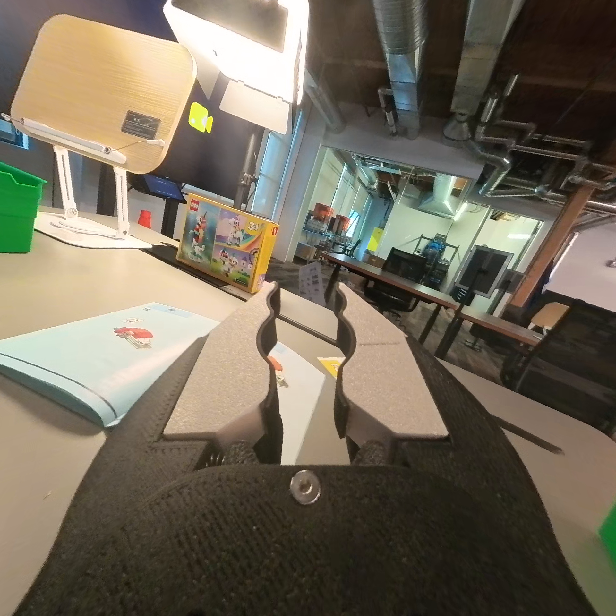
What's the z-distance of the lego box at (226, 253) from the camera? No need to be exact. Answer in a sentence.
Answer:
The depth of the lego box at (226, 253) is 51 centimetres.
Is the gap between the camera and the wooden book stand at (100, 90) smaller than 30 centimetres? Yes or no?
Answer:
no
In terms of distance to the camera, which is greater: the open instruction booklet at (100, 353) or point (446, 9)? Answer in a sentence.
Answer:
Looking at the open instruction booklet at (100, 353) and point (446, 9), the one further back is point (446, 9).
